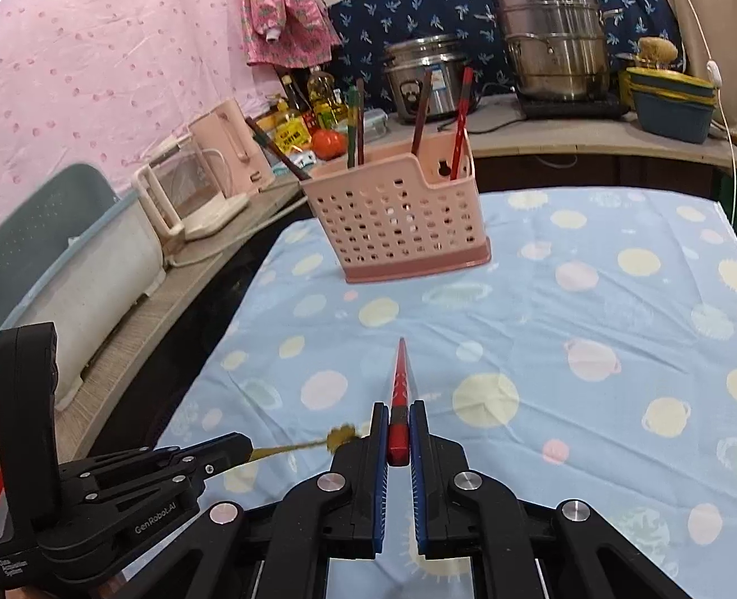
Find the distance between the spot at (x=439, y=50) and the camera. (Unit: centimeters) around 75.7 cm
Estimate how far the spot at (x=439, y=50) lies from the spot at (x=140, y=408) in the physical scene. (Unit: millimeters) around 1166 mm
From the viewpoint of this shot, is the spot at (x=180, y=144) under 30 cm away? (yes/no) no
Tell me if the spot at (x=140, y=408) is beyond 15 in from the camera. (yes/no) yes
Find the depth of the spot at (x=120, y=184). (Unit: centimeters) around 66.8 cm
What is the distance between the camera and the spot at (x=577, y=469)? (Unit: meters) around 0.178 m
